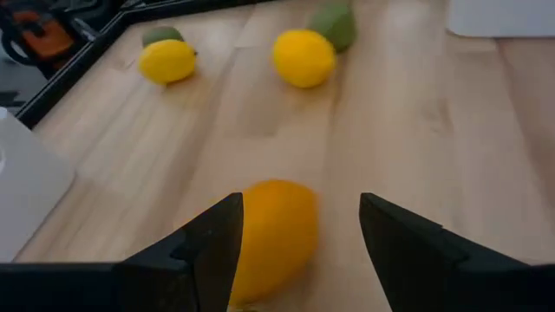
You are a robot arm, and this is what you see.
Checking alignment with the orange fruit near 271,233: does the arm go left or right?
left
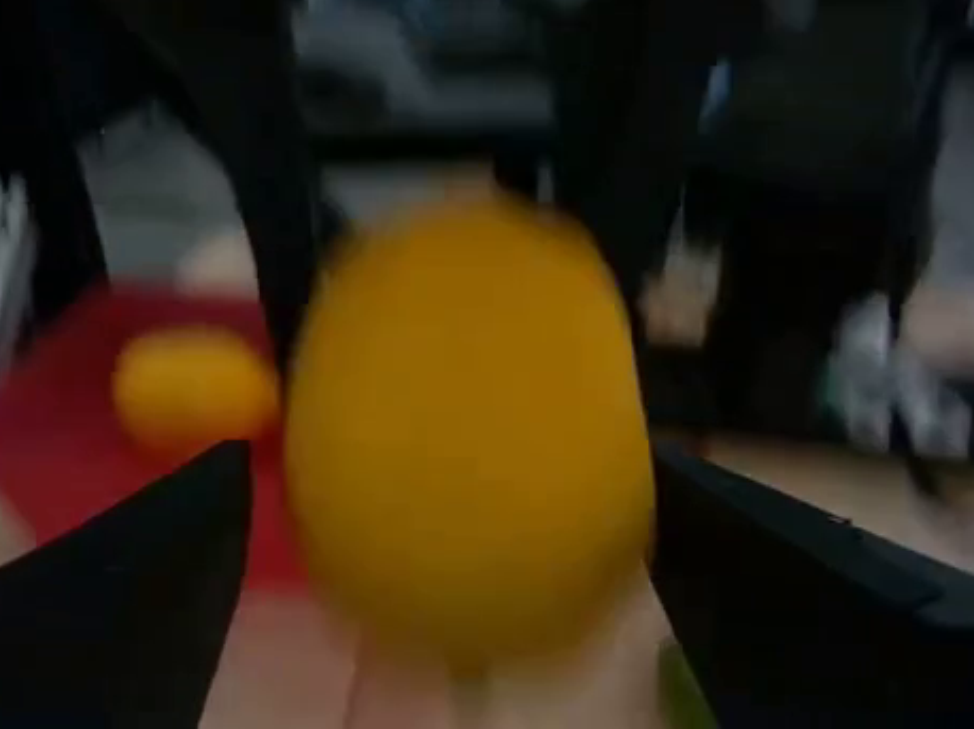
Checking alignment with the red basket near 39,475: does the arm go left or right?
left
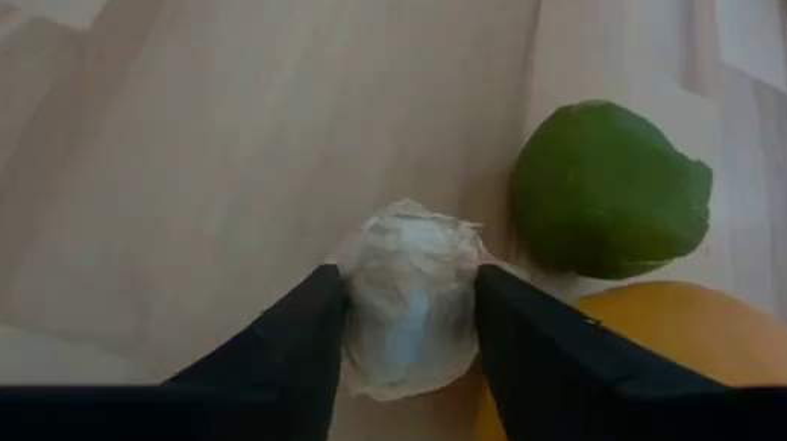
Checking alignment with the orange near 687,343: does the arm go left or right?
right
